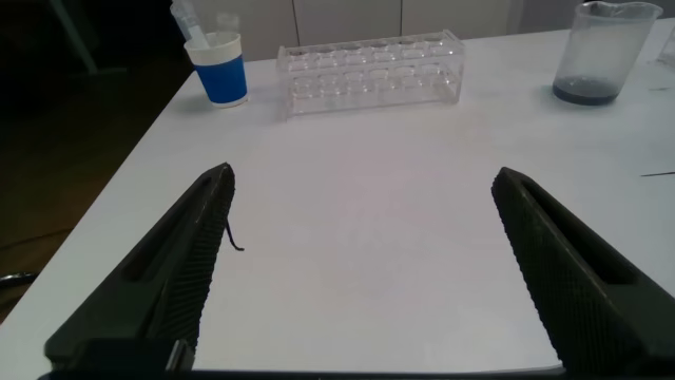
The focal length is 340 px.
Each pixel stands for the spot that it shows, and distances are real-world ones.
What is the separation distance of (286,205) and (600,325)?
28.3cm

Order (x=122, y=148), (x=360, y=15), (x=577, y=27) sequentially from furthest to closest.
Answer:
1. (x=122, y=148)
2. (x=360, y=15)
3. (x=577, y=27)

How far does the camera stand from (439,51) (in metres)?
0.433

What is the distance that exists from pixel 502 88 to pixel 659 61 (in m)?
0.246

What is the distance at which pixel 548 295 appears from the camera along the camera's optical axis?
0.285 ft

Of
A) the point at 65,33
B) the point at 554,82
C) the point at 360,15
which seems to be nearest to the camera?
the point at 554,82

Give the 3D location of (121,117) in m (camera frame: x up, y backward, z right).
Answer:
(0.480, -2.288, -1.416)

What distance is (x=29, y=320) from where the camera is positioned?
0.260 metres

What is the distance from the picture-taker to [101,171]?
1825 mm

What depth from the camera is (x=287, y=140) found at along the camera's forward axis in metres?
0.426

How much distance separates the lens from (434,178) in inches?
13.57

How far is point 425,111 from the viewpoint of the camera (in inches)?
17.75

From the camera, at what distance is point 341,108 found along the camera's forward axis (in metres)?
0.472

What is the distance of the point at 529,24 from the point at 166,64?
2837 millimetres

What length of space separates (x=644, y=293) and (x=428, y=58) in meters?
0.410

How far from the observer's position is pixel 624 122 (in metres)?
0.391

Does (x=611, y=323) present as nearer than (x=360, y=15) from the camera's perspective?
Yes

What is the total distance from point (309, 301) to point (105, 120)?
2.586 meters

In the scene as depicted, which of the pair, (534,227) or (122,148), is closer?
(534,227)

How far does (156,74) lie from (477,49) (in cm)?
289.4

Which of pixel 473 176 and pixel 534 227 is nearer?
pixel 534 227

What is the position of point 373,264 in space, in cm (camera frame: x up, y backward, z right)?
(-6.0, -27.2, 3.4)

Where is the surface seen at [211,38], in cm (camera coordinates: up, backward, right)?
(21.1, -47.5, -16.8)
